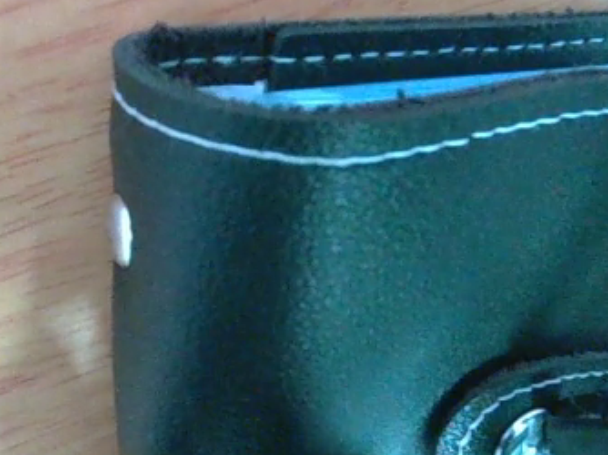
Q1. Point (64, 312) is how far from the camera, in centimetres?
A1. 7.5

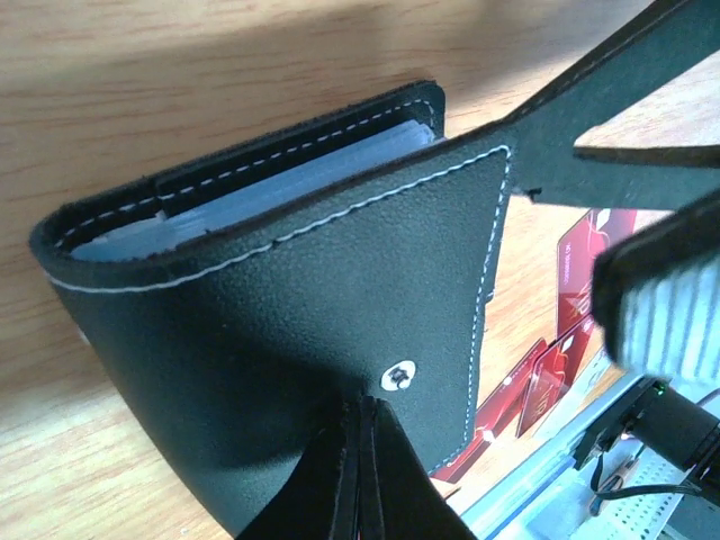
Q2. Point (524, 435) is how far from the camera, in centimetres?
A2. 28.2

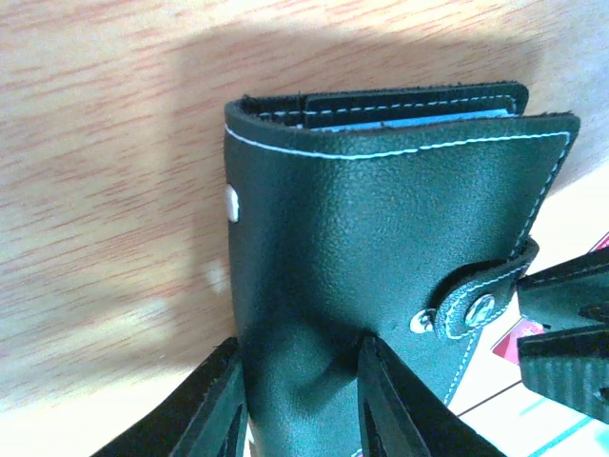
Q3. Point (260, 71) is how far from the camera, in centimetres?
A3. 6.3

